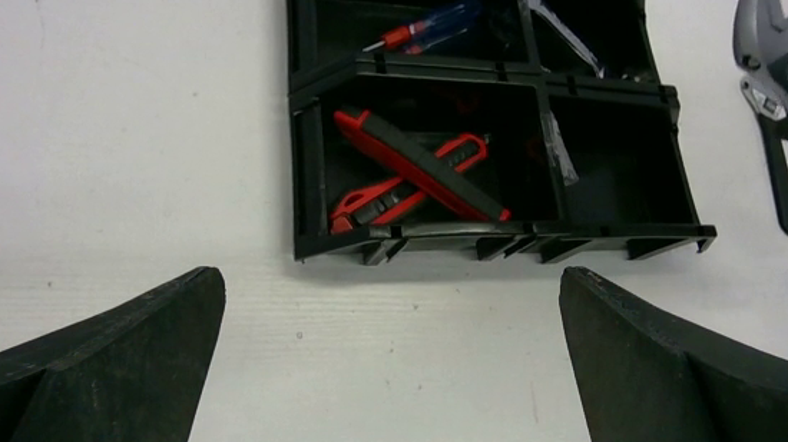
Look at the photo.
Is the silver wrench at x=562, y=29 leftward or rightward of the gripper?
right
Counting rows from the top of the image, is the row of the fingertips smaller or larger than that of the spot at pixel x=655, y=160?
larger
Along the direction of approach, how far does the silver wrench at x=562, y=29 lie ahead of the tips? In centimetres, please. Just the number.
34.9
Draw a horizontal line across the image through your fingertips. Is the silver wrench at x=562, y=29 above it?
yes
